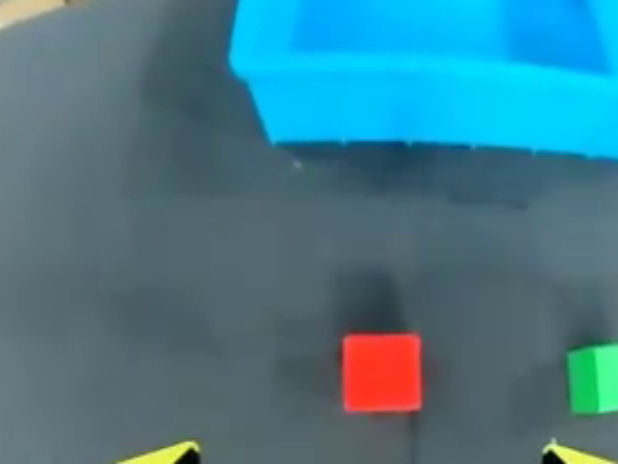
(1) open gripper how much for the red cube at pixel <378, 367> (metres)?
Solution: 0.031 metres
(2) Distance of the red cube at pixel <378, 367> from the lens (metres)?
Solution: 0.182 metres
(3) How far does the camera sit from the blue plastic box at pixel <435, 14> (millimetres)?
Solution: 259 millimetres
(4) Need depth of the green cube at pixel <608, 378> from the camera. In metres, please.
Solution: 0.183 metres
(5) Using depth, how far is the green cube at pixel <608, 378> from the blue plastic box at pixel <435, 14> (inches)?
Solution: 9.2 inches
